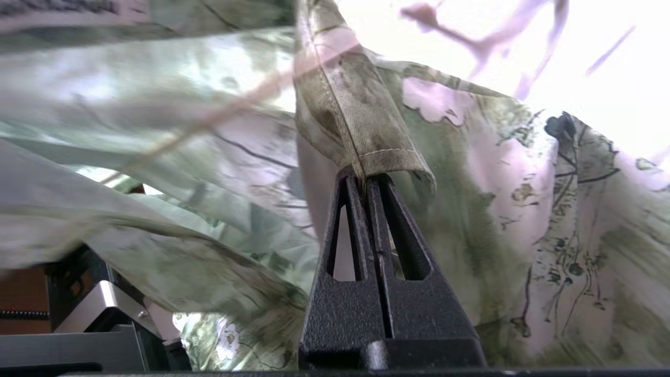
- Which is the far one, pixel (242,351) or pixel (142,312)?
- Pixel (142,312) is the farther one.
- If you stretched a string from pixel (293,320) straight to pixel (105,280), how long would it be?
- Just about 39.0 cm.
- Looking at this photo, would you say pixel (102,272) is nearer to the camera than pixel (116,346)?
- no
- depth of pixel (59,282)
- It's roughly 59.1 cm from the lens.
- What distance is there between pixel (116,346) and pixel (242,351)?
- That's roughly 24.2 cm.
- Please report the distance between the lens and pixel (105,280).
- 52.8 cm, roughly.
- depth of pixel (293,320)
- I'd say 31.4 cm.
